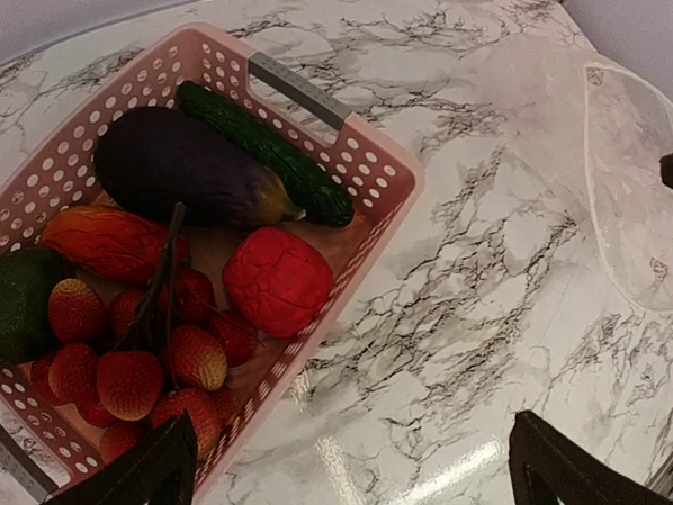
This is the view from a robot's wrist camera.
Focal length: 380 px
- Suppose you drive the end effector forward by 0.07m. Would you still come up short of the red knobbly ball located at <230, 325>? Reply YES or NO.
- YES
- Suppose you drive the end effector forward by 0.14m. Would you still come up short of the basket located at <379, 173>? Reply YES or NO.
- YES
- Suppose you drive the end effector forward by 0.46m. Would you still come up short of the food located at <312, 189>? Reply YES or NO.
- NO
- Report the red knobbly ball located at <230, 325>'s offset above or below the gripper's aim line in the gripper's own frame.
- The gripper's vertical error to the red knobbly ball located at <230, 325>, expressed in its own frame, is 50mm down.
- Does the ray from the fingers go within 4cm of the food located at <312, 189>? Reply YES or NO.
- YES
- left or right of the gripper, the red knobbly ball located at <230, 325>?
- That's left.
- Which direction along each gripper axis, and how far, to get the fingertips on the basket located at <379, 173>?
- The TCP reaches the basket located at <379, 173> after a tool-frame translation of 19mm to the right, 25mm up and 182mm forward.
